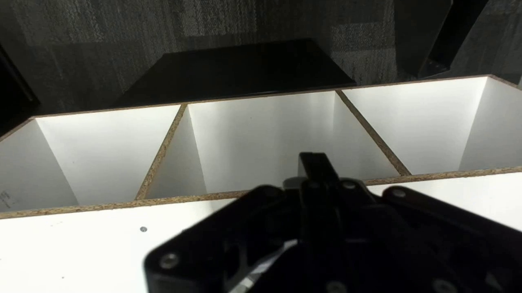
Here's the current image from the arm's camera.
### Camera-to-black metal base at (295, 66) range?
Approx. 732 mm

